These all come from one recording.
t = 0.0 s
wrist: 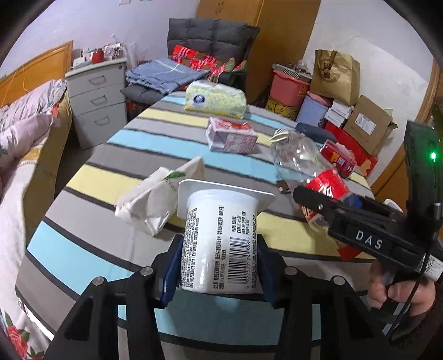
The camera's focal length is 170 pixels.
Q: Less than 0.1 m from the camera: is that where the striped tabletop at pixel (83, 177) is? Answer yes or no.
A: no
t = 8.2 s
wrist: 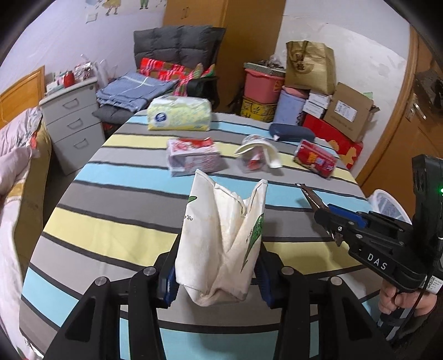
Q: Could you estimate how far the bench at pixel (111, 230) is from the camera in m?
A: 0.159
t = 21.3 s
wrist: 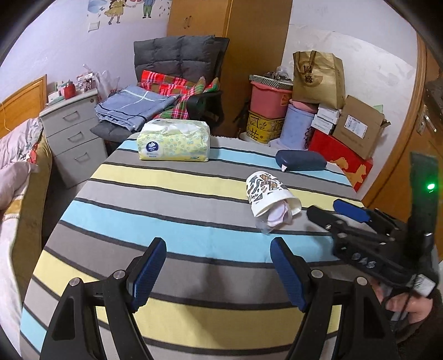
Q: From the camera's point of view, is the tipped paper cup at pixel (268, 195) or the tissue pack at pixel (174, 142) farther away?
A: tissue pack
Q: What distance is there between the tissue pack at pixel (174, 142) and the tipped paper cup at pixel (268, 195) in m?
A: 0.178
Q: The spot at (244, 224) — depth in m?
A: 0.218
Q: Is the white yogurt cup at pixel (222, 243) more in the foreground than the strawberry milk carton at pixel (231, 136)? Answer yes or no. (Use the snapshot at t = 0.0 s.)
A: yes
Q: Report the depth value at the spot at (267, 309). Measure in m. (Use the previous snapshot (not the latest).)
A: 0.130
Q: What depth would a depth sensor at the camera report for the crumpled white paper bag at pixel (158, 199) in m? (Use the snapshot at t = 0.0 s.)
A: 0.125
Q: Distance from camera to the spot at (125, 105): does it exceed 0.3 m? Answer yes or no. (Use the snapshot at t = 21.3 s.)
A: yes
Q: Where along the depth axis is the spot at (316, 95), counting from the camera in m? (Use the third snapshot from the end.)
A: 0.774
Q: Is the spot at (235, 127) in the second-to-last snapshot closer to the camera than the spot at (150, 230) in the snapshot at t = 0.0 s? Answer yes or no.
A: no
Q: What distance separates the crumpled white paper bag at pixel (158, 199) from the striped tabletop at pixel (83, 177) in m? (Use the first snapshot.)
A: 0.136
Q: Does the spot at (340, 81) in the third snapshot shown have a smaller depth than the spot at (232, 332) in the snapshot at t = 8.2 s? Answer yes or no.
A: no
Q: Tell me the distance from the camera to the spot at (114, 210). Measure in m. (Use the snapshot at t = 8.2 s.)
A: 0.177
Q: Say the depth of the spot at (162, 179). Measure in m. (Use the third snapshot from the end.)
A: 0.128
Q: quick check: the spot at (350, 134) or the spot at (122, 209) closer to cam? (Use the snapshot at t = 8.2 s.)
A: spot at (122, 209)
